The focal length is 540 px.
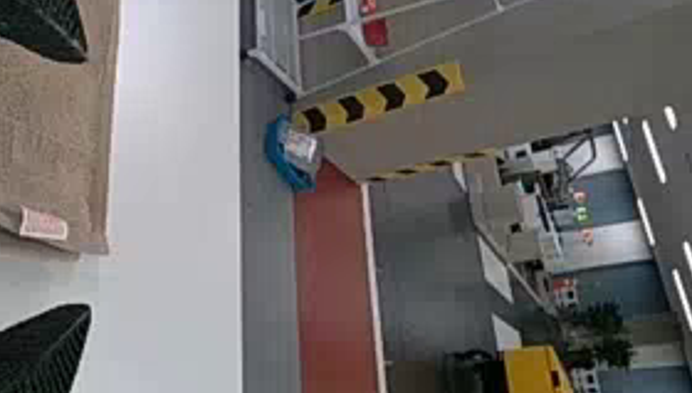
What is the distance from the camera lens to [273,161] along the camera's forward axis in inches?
88.89

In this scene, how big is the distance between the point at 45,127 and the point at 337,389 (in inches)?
89.70

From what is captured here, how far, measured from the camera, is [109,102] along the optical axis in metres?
0.348

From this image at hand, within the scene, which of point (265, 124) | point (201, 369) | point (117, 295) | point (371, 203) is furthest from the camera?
point (371, 203)

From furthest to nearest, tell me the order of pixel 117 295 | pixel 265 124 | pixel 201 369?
pixel 265 124 → pixel 201 369 → pixel 117 295

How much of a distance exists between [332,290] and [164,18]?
2193 millimetres

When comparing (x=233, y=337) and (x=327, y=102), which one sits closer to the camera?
(x=233, y=337)

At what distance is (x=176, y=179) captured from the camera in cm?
42.4

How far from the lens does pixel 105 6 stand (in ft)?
1.202

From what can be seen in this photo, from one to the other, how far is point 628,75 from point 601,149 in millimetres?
11759

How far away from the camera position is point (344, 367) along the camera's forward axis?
2.517 m

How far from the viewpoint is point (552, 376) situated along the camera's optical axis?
4.162 meters

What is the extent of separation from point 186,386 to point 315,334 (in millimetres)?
1976

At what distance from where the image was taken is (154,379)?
356 millimetres

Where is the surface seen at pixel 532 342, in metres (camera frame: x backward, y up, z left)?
(-9.079, -2.361, -2.990)

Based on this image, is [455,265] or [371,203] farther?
[455,265]

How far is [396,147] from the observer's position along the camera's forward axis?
273.5 cm

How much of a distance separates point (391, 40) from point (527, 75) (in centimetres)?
58.6

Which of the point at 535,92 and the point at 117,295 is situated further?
the point at 535,92

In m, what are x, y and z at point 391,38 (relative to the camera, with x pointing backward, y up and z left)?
(-2.394, 0.704, -0.196)

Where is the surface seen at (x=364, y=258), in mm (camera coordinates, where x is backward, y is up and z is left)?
(-3054, -346, -94)

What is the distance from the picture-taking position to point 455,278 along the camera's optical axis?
5051mm

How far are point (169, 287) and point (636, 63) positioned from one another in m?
2.307
